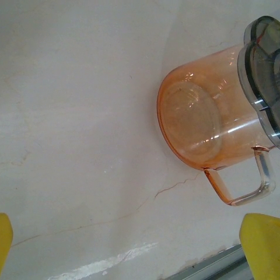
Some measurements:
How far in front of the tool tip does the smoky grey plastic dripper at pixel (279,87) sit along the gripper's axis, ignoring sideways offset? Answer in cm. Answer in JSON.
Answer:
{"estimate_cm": 7.2}
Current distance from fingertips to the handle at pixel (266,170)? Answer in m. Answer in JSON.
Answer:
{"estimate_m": 0.110}
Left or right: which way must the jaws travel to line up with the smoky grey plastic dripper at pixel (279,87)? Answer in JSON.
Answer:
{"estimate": "right"}
